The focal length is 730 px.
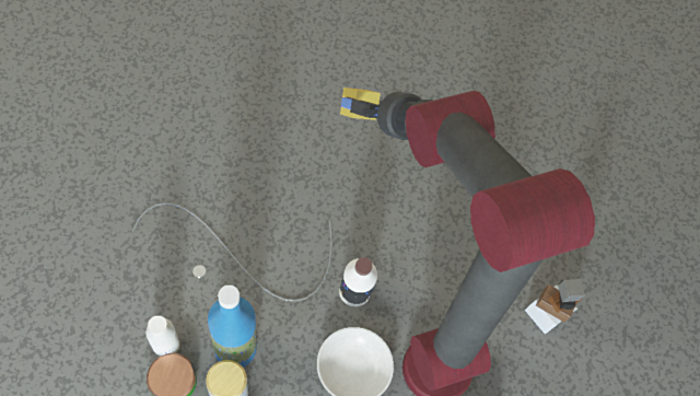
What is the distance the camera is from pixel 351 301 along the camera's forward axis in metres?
1.367

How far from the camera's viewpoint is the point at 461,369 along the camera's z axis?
3.969 feet

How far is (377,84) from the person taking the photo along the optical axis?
1623 mm

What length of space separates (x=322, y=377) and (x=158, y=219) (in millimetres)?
448

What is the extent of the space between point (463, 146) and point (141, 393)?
723 mm

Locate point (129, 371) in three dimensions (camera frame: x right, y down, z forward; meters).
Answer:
(-0.392, 0.309, 1.292)

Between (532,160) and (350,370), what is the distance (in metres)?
0.604

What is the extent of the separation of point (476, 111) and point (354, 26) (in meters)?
0.678

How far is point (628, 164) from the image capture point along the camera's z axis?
62.98 inches

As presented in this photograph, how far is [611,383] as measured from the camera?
4.527ft

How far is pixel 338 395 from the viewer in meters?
1.290

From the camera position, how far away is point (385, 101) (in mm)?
1227

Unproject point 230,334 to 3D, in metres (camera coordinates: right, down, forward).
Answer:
(-0.187, 0.212, 1.137)

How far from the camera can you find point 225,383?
1182 mm

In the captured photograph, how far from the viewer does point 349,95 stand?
1354mm

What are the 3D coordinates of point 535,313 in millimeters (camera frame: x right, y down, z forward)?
(349, 218, 1397)
